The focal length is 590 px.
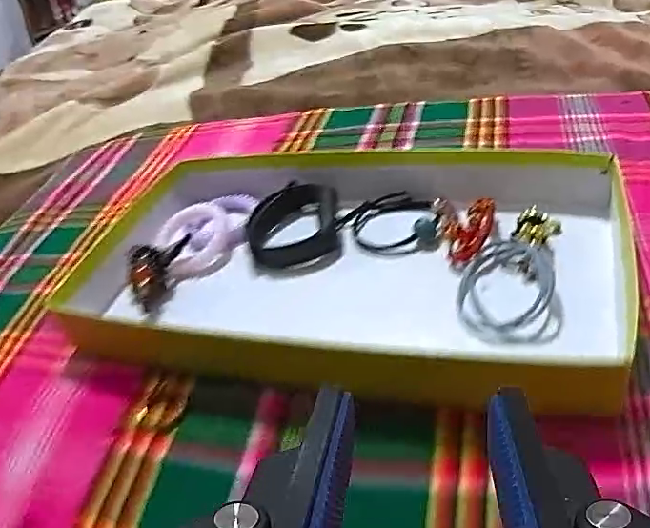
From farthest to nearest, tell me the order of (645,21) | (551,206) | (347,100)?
(645,21) → (347,100) → (551,206)

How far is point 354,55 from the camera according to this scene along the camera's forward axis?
0.75m

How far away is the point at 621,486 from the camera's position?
0.18 m

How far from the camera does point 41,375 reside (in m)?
0.29

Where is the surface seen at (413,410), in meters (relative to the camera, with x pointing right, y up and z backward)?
(0.034, -0.059, -0.228)

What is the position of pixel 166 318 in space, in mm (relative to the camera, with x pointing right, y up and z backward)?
(-87, -29, -310)

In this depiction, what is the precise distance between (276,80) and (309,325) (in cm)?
53.8

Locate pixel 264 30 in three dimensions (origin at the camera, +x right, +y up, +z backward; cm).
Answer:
(-10.6, 37.5, -89.4)

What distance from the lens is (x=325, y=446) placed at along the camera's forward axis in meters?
0.10

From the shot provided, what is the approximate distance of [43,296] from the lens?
356 mm

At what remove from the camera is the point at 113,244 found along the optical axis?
1.109 ft

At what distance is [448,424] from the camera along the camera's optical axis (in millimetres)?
218

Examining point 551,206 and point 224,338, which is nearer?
point 224,338

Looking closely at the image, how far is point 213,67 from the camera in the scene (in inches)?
33.24

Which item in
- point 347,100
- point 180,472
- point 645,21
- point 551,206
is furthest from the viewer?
point 645,21

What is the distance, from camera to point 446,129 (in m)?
0.41

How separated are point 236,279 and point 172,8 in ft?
4.11

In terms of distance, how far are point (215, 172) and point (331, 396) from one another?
0.29 m

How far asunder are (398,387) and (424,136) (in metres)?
0.24

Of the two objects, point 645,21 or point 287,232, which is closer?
point 287,232

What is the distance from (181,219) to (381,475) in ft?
0.71

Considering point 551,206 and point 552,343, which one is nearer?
point 552,343

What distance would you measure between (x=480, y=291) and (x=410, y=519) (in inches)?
4.73
